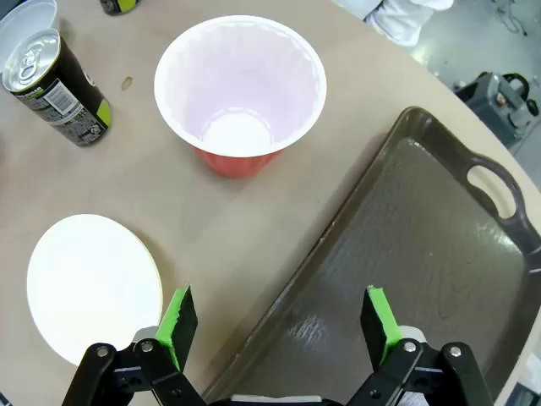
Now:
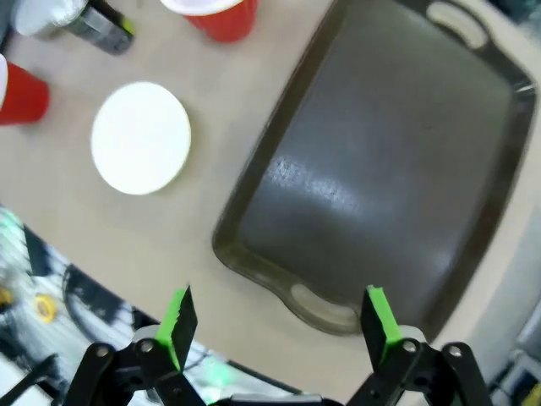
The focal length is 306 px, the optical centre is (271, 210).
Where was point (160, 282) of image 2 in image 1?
out of view
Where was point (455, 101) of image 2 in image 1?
[476, 284]
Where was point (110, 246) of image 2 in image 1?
[42, 391]
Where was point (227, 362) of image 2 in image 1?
out of view
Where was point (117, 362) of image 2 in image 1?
on the gripper
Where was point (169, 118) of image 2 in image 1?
[138, 285]
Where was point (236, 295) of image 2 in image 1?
out of view
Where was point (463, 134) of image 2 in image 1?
[477, 320]
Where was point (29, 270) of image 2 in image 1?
out of view
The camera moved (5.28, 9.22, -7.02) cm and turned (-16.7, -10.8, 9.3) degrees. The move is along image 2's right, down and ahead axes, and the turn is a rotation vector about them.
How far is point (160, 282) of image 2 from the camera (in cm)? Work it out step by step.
Same point in image 1: out of view, so can't triangulate
Depth by eye ~ 35.3 cm
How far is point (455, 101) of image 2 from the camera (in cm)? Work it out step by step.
Same point in image 1: (476, 284)
Lens distortion: too large to triangulate
Depth by eye ~ 29.7 cm
